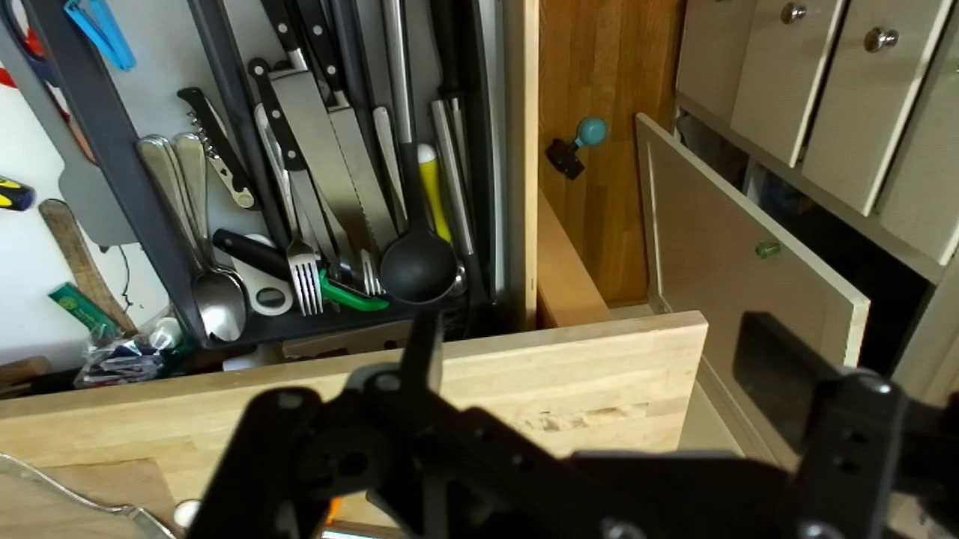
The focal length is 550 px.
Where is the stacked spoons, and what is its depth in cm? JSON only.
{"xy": [219, 302], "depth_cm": 58.8}
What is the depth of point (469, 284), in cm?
59.5
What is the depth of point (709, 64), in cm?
113.6
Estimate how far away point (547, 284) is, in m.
0.596
